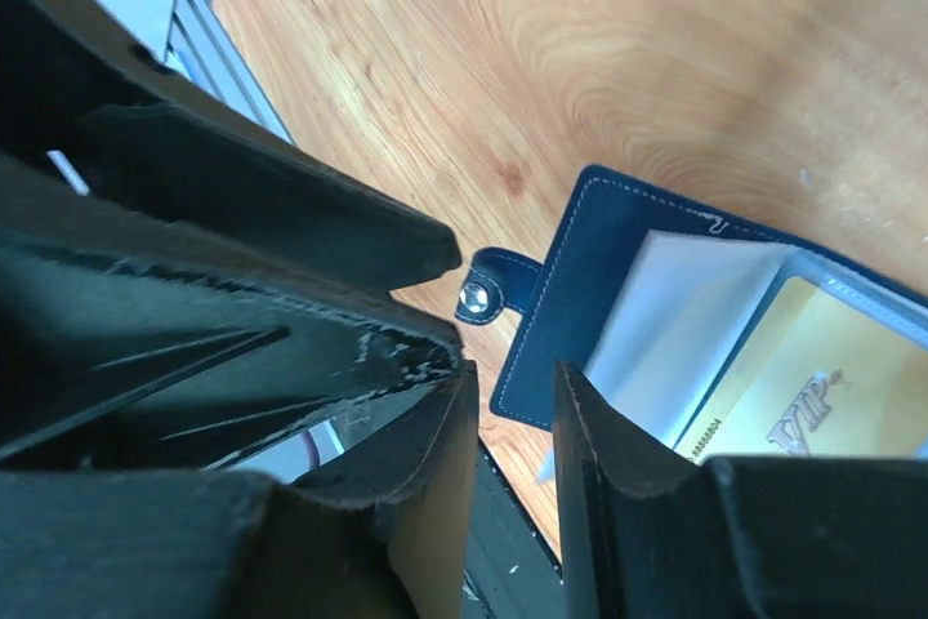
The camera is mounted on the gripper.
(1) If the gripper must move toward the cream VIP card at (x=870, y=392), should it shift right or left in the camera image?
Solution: right
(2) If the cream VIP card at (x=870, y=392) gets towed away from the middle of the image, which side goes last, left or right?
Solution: left
